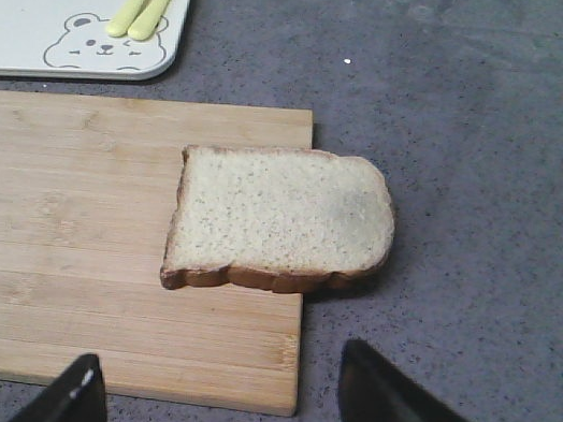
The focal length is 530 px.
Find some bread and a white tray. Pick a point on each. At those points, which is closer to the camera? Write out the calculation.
Bread: at (275, 219), depth ≈ 33.1 cm
White tray: at (48, 37), depth ≈ 51.6 cm
Depths: 33.1 < 51.6
Closer to the camera: bread
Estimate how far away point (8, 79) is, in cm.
48.4
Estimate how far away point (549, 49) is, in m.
0.48
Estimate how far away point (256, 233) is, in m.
0.32
